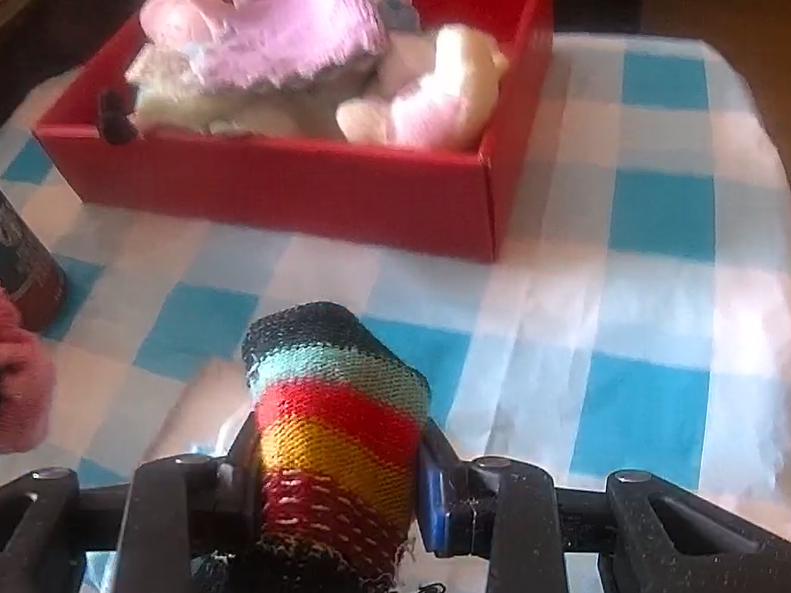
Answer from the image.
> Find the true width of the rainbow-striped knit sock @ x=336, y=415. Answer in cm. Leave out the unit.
3.0
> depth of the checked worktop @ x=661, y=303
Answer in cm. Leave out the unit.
26.8
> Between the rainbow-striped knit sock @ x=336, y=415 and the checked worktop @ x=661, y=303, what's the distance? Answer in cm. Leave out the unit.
21.4
